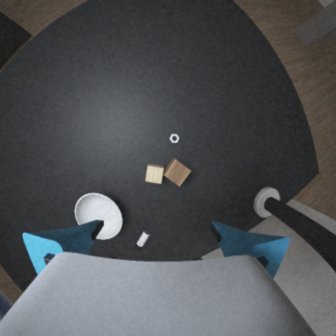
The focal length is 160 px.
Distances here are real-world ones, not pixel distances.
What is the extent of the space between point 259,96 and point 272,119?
7.5cm

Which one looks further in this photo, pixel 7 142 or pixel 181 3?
pixel 7 142

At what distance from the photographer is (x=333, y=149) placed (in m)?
1.169

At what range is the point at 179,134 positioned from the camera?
0.373 metres

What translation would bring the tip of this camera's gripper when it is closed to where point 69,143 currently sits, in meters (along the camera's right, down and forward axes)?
(-0.249, -0.110, 0.238)

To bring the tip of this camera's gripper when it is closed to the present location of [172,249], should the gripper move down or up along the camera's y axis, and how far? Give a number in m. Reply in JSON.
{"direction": "down", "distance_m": 0.189}

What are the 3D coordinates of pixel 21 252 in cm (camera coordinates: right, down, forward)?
(-61.8, 36.5, 40.3)

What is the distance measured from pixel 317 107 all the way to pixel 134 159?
1929mm

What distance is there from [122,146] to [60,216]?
28.9 cm

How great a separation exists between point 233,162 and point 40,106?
567 mm

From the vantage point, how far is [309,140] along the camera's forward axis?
0.396m

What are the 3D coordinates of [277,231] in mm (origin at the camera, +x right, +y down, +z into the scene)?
(496, 283, 566)

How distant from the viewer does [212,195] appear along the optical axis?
1.312ft

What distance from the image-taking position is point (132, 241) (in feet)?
1.339

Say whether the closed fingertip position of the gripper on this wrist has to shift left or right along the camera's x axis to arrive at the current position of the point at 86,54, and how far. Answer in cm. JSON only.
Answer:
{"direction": "left", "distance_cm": 21.4}

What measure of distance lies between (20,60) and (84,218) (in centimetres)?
61.1

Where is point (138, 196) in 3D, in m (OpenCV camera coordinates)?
(-0.073, 0.071, 0.390)

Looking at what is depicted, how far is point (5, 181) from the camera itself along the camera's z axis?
0.360 meters

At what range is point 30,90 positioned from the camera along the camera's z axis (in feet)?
1.068

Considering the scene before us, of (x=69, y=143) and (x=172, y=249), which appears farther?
(x=172, y=249)

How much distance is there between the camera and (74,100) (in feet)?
1.130

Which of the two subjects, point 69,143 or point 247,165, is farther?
point 247,165

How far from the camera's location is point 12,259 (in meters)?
0.409

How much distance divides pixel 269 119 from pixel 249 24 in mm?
344

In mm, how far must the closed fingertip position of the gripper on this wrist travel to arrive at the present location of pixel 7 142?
596
